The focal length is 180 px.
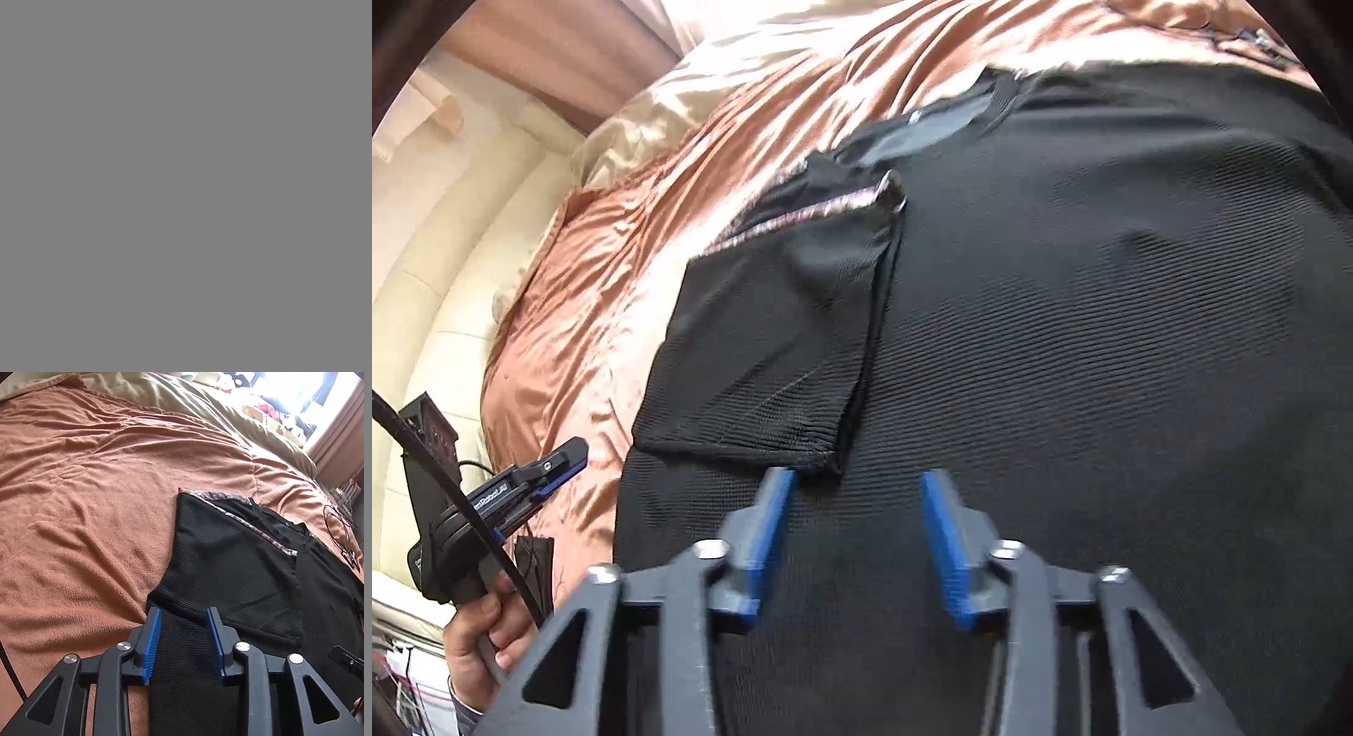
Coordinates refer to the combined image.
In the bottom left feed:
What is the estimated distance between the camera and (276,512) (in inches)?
15.36

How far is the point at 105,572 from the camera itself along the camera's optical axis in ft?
0.556

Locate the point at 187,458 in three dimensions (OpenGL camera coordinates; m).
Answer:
(0.014, 0.223, -0.374)

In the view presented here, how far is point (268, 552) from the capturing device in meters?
0.278

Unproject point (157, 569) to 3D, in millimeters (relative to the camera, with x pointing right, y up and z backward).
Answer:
(-27, -17, -200)

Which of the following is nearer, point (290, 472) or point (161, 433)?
point (161, 433)

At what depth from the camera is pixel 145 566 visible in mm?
197

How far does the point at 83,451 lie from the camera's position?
11.40 inches

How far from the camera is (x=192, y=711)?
11.4 centimetres

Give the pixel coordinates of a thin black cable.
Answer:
(337,525)

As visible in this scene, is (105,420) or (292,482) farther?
(292,482)

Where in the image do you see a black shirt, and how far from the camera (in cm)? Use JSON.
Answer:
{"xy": [238, 567], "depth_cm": 23.5}

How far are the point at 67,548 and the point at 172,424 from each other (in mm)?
452

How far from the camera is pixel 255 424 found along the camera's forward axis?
695 mm

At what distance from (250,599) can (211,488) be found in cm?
23.9

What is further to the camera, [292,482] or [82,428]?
[292,482]

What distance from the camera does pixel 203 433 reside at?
454 millimetres

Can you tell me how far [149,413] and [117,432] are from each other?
215mm

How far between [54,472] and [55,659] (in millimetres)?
293
